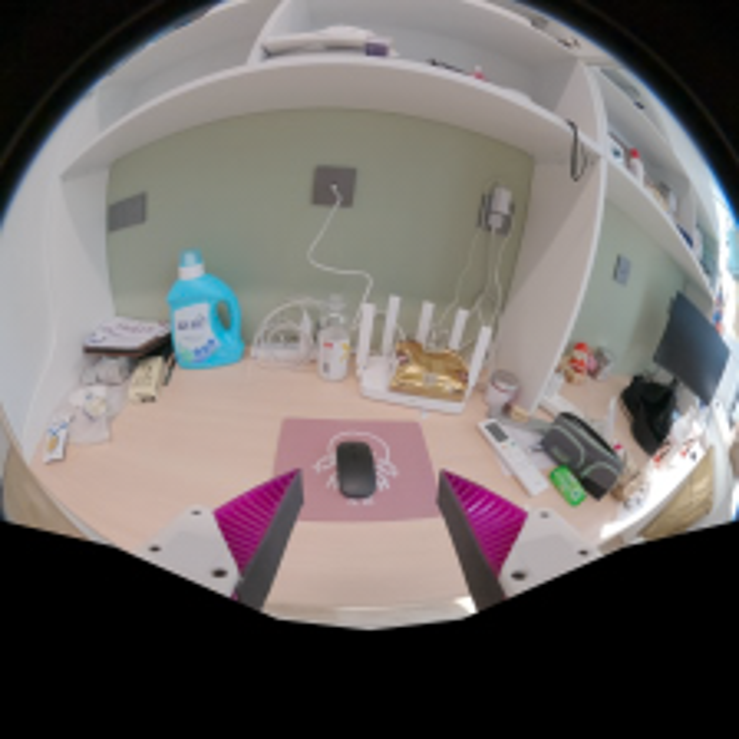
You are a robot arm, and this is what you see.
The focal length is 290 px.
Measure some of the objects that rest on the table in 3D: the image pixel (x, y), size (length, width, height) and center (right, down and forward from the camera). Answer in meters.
- white remote control: [529, 476]; [0.186, 0.050, 0.024]; [0.265, 0.167, 0.479] m

